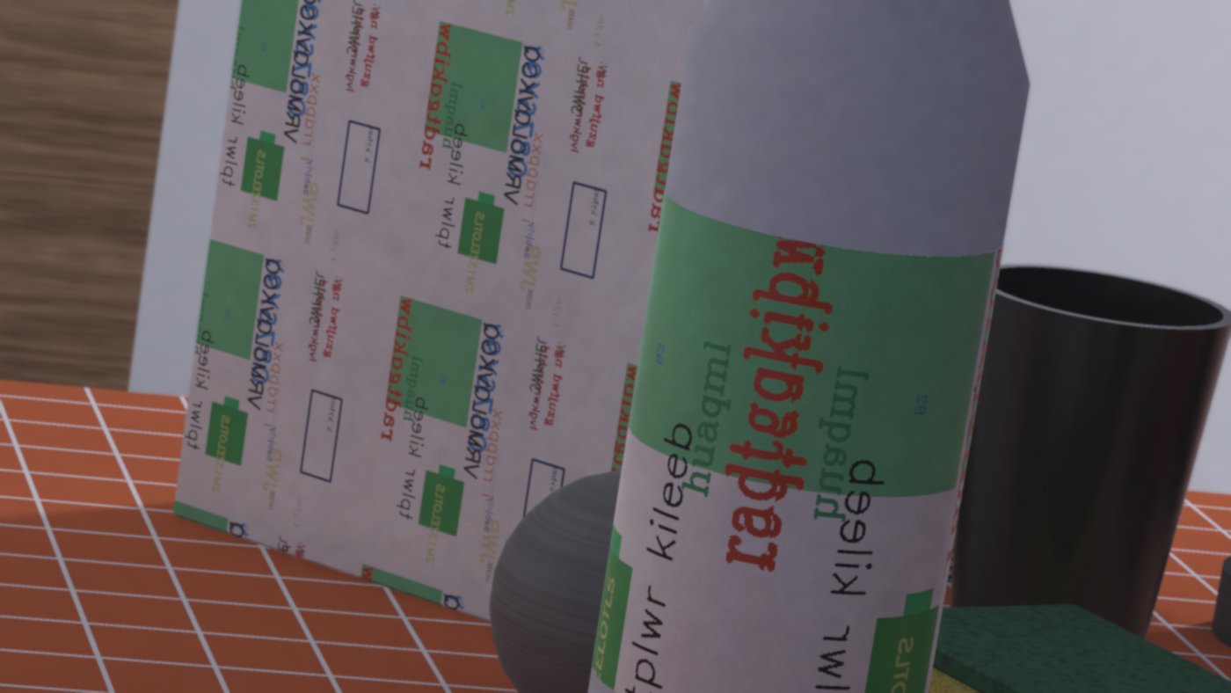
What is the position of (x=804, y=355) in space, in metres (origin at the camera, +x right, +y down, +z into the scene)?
(0.041, 0.002, 1.051)

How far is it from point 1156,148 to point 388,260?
2748 millimetres

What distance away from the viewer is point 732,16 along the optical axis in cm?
105.5

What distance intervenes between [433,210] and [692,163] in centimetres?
22.1

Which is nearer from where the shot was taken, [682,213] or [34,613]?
[682,213]

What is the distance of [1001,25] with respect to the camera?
3.473 ft

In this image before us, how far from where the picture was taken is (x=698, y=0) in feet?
4.005

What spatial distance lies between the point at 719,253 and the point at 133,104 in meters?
1.435

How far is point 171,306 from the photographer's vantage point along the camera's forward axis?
4190mm

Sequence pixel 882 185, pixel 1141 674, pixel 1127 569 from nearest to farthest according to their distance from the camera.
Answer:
pixel 882 185, pixel 1141 674, pixel 1127 569

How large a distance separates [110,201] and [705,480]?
1439 mm

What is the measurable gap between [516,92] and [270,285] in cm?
9.8

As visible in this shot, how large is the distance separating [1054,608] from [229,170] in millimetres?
259

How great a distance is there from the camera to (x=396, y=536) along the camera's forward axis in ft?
4.234

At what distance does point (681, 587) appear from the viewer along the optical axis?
1.069 metres

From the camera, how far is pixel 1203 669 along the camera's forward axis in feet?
3.866

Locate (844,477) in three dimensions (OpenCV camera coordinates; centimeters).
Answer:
(5.0, 2.8, 105.7)

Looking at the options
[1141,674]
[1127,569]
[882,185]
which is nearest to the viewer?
[882,185]

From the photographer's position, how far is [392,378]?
1286 millimetres

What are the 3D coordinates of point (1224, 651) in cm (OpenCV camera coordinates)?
(17.0, 8.5, 136.0)

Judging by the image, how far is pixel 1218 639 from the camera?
1371 mm

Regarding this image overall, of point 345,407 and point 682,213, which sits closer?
point 682,213
